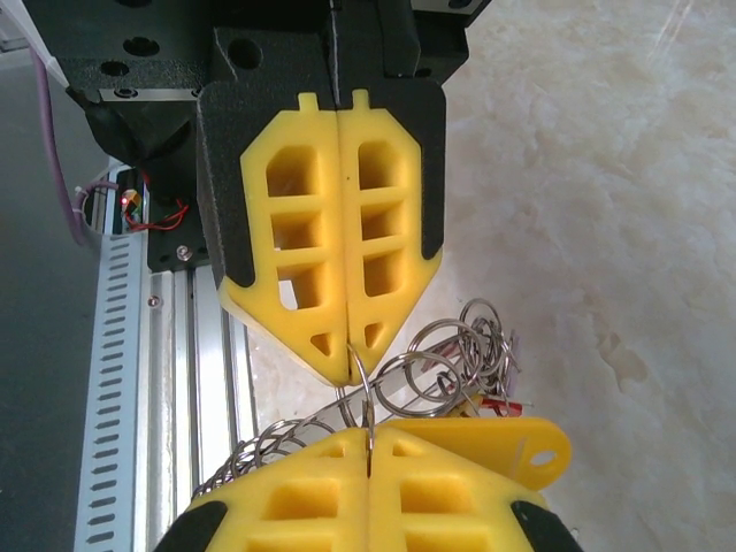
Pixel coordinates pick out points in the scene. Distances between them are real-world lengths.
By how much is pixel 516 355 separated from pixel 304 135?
0.293 meters

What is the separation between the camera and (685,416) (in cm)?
31.3

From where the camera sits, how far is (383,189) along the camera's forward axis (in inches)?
3.96

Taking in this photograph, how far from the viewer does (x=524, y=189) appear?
0.416 m

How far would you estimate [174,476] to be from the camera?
319 millimetres

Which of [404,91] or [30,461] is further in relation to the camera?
[30,461]

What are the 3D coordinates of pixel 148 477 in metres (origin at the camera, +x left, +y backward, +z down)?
(0.156, -0.320, 0.140)

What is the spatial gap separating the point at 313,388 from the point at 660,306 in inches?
10.96

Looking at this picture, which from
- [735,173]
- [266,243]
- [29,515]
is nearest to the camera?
[266,243]

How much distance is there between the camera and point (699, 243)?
1.235 ft

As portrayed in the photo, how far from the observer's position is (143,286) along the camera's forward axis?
0.395 m

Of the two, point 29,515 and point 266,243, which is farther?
point 29,515

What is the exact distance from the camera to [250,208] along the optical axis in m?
0.090

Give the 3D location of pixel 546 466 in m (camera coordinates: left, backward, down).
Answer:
(-0.040, -0.101, 0.042)

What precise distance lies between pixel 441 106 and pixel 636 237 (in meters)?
0.353

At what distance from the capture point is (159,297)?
388 mm

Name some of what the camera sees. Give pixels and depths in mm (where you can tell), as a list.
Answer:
- flat yellow tag (518, 445): 97 mm
- metal rail (173, 345): 368 mm
- keyring (368, 404)

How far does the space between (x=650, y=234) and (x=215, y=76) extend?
0.399 m
